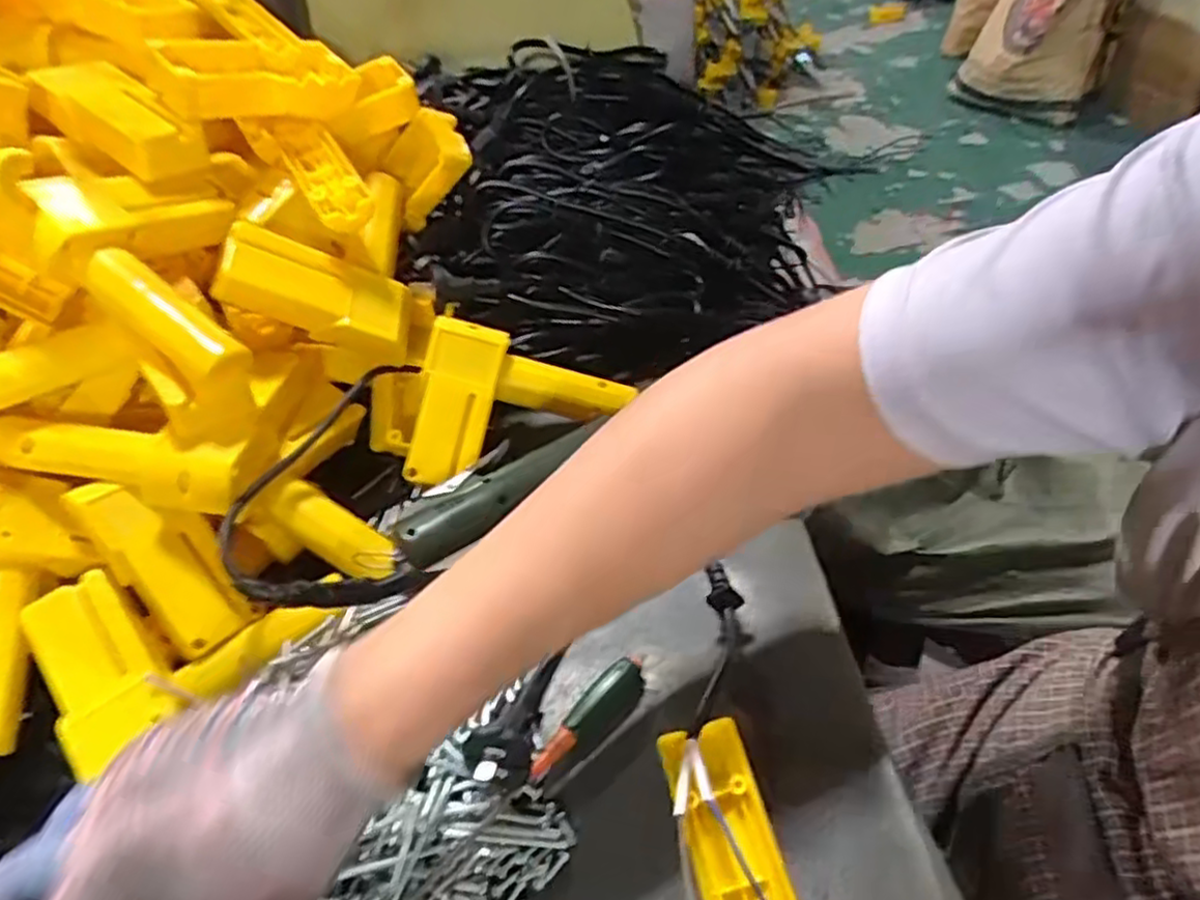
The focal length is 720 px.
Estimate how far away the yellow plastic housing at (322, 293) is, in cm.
43.7
